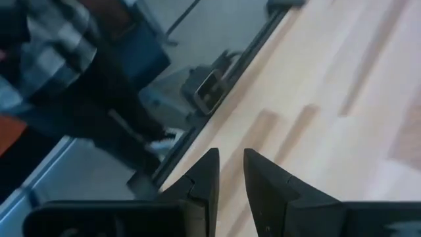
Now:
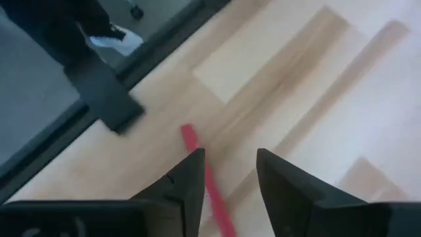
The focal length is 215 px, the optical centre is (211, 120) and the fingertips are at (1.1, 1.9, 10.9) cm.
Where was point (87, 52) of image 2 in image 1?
[146, 156]
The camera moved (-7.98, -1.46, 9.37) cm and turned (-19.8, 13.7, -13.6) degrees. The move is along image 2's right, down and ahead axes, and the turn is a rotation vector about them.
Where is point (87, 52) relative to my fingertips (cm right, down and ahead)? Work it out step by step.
Match in image 1: (146, 156)
Lens distortion: small
Without the rotation = (146, 156) rotated by (19.8, -13.7, 13.6) degrees = (84, 56)
Disparity in y = 56 − 52 = 4 px, too small to triangulate
Estimated depth ≈ 15.2 cm
Right of the camera = (x − centre x) × depth ÷ focal length = (87 − 211) × 15.2 ÷ 215 = -8.8 cm
Down from the camera = (y − centre y) × depth ÷ focal length = (52 − 120) × 15.2 ÷ 215 = -4.8 cm
Offset = (right, down, depth) − fingertips = (-8.8, -4.8, 15.2) − (1.1, 1.9, 10.9) = (-9.9, -6.7, 4.3) cm
Between the fingers? no
